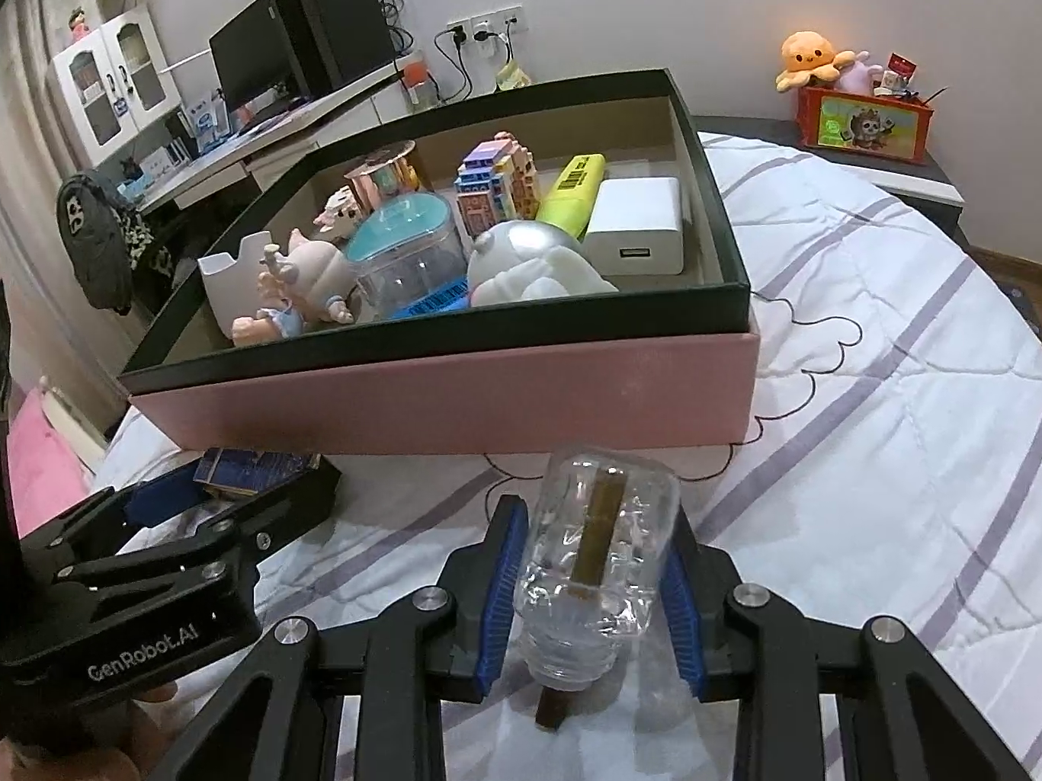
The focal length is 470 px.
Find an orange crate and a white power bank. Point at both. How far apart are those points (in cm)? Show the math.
Orange crate: at (866, 117), depth ≈ 80.8 cm
White power bank: at (637, 225), depth ≈ 17.8 cm
Gap across the image ≈ 84.9 cm
Depth gap = 80.8 - 17.8 = 63.0 cm
Distance = sqrt(gap across the image^2 + depth gap^2) = sqrt(84.9^2 + 63.0^2) = 105.7 cm
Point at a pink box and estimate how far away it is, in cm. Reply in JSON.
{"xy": [443, 395], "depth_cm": 12.9}
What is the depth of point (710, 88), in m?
1.06
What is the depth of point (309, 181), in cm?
29.5
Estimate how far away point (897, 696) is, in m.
0.05
